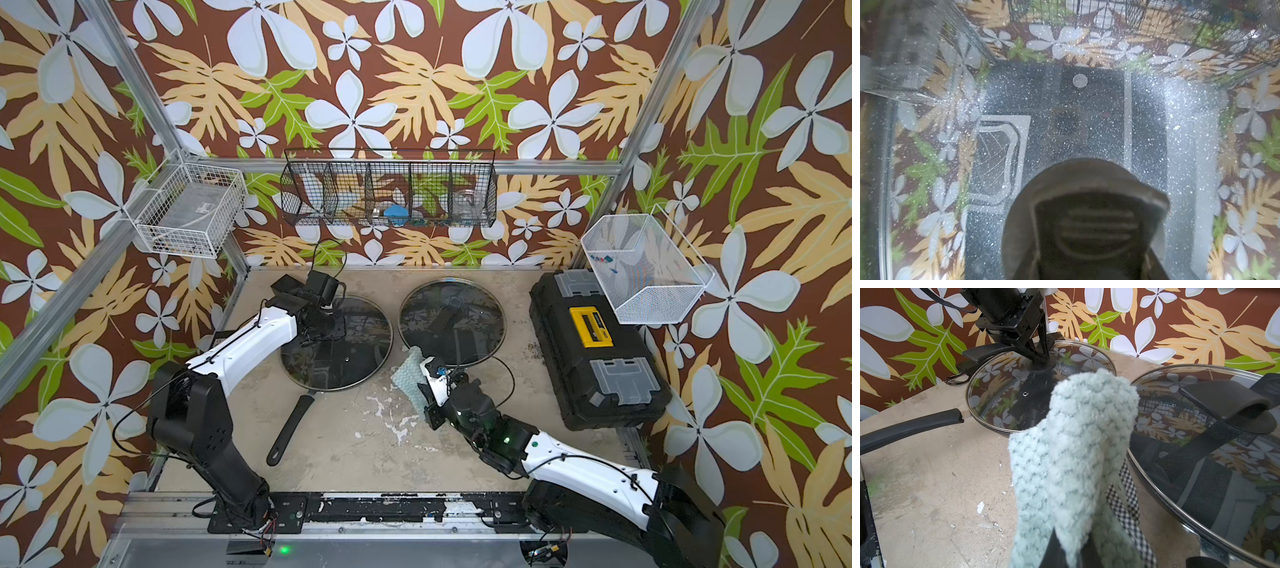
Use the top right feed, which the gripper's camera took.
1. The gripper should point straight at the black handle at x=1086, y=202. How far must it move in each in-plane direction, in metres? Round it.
Left: 0.00 m, then up: 0.03 m.
